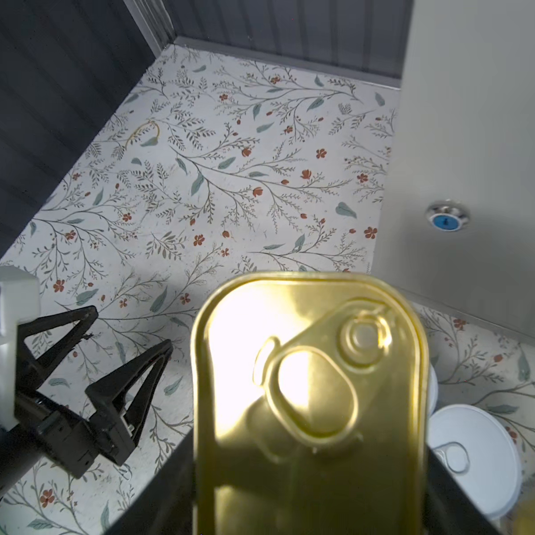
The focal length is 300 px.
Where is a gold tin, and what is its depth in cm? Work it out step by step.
Pixel: (310, 346)
Edges: (195, 403), (425, 403)
Apparent size = 425 - 195 = 230 px
Actual size ≈ 5.2 cm
Depth = focal length × actual size / apparent size = 300 × 5.2 / 230 = 6.8 cm
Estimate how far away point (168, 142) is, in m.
0.496
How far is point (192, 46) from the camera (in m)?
0.587
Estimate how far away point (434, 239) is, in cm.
22.2
